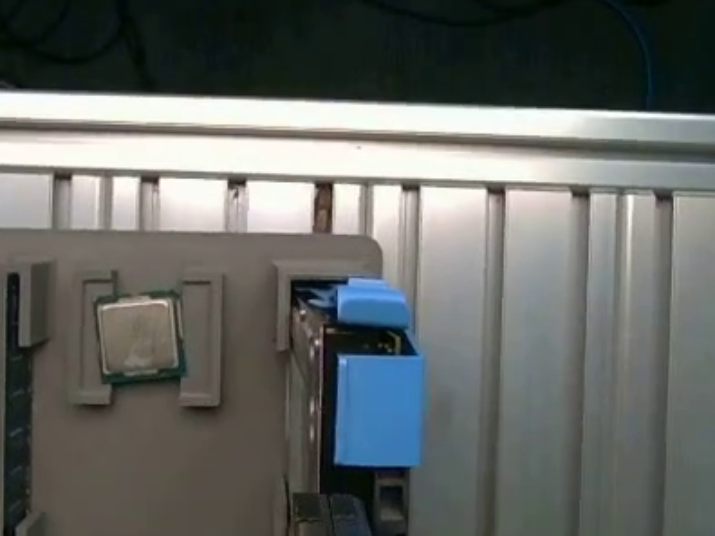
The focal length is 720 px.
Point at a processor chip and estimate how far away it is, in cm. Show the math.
Location: (139, 325)
Opposite edges: (136, 294), (143, 380)
Apparent size = √((143 - 136)² + (380 - 294)²) = 86 px
Actual size ≈ 3.7 cm
Distance = focal length · actual size / apparent size = 720 · 3.7 / 86 = 31.0 cm
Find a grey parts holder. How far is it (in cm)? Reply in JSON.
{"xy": [156, 475], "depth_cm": 31.9}
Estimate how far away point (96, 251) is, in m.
0.318
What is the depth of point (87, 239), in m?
0.319
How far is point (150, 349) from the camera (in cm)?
30.6
